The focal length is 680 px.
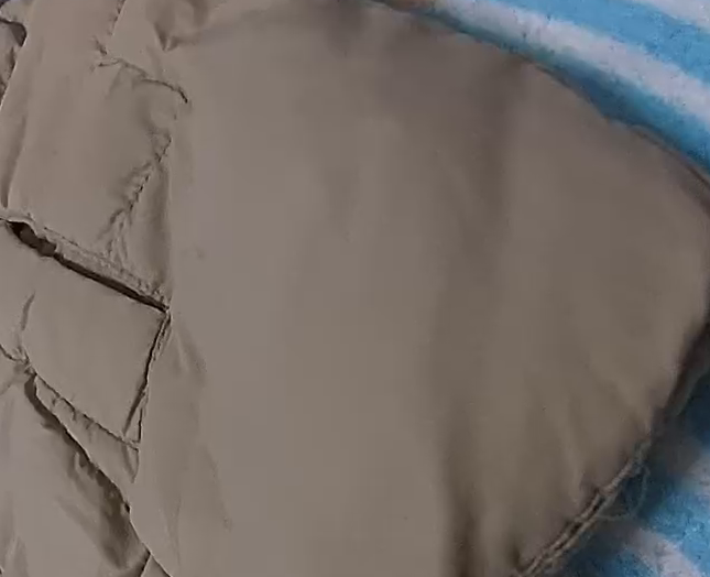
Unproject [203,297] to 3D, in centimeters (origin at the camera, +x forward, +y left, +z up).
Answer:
(12.4, 2.8, -0.1)

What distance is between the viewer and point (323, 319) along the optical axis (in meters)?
0.093

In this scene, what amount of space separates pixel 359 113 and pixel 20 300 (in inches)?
5.06

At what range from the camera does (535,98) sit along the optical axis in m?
0.083

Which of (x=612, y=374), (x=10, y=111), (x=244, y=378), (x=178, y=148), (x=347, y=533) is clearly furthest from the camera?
(x=10, y=111)

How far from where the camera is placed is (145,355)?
14.8cm

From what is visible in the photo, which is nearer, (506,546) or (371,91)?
(506,546)

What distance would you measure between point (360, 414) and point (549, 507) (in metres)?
0.028

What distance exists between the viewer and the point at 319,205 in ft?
0.313

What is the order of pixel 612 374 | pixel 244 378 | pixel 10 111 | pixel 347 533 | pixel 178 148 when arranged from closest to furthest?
pixel 612 374 < pixel 347 533 < pixel 244 378 < pixel 178 148 < pixel 10 111

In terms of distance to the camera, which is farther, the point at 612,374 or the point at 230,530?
the point at 230,530

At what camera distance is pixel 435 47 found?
0.308ft

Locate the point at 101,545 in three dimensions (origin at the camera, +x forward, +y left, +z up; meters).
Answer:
(0.150, 0.063, -0.062)

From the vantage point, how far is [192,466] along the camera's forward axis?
12.6 cm

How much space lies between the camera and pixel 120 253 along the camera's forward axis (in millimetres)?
155

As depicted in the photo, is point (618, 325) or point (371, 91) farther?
point (371, 91)

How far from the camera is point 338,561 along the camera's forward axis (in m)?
0.089

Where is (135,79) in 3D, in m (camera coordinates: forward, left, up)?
(0.160, 0.052, 0.055)

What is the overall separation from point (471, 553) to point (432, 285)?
32 millimetres

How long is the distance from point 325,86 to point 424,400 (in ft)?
0.164

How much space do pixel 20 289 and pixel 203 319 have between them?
0.085 metres

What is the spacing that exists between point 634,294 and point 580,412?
1.4 centimetres

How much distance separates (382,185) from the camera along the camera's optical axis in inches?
3.48
